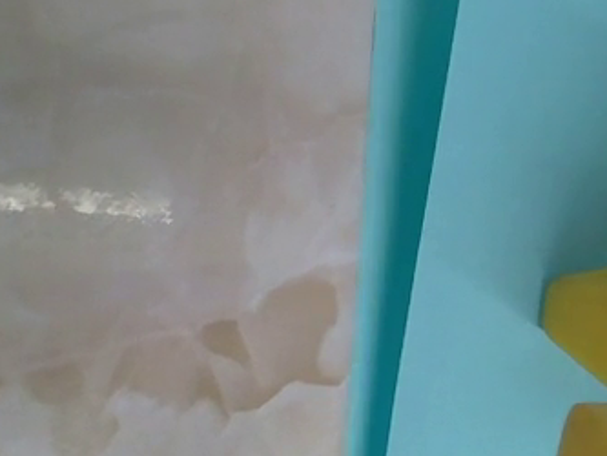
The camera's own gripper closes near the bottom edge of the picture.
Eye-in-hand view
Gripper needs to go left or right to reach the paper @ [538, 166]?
right
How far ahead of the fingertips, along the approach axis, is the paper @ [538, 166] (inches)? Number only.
3.5
